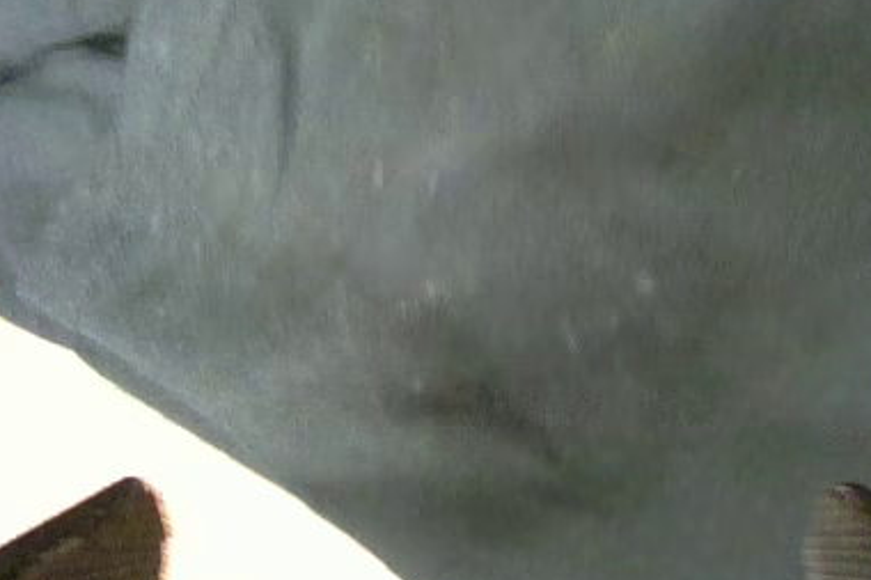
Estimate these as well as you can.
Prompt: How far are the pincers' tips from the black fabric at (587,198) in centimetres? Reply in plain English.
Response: My estimate: 9.7cm.

